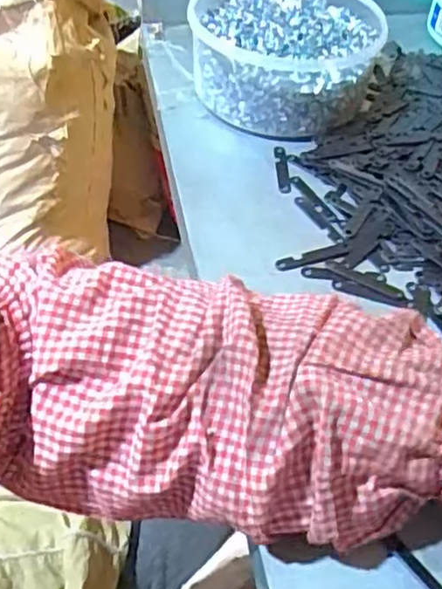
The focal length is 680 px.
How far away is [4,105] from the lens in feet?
3.738

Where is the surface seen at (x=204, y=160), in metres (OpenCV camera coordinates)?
(-0.012, -0.100, 0.498)

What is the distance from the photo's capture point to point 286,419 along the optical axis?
267 millimetres

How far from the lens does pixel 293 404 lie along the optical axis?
0.267 m

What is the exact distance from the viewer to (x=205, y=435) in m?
0.282

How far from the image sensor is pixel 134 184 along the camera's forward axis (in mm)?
1587

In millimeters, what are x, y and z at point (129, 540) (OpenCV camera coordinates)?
(-74, 200, 565)

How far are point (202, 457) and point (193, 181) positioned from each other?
0.824ft

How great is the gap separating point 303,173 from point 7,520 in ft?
1.181

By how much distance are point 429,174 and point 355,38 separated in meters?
0.127

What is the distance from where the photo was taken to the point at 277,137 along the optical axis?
1.659 feet

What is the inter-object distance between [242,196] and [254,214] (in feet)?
0.063

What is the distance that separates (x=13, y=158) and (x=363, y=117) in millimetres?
855

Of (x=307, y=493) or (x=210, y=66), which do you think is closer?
(x=307, y=493)

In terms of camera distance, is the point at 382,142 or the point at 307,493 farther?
the point at 382,142

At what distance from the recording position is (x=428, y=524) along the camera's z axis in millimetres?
309

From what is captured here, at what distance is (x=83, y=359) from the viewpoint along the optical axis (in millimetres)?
288

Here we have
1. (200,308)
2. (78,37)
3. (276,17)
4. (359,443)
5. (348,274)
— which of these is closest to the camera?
(359,443)

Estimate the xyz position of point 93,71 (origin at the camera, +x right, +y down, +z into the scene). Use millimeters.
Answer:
(-224, -395, 1190)

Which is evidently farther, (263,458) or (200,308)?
(200,308)

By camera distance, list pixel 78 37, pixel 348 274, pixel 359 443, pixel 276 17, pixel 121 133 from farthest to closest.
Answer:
1. pixel 121 133
2. pixel 78 37
3. pixel 276 17
4. pixel 348 274
5. pixel 359 443

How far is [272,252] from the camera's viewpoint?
43.3 centimetres

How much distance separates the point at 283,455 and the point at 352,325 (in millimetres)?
63
